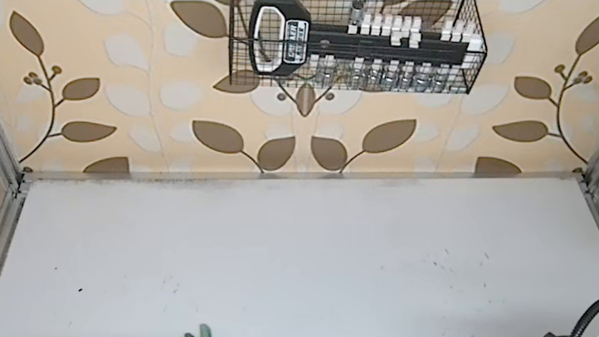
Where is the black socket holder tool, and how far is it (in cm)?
(284, 40), 85.2 cm
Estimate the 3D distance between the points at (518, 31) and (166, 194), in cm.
70.1
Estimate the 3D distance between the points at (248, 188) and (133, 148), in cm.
24.1
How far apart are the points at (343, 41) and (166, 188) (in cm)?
51.1
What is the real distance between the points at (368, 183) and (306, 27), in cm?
44.9
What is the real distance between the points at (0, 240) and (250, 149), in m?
0.519
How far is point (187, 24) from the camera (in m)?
1.011
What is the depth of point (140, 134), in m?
1.190
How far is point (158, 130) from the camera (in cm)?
118.2
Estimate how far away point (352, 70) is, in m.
0.882
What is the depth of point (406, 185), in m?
1.214
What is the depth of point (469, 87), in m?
0.902
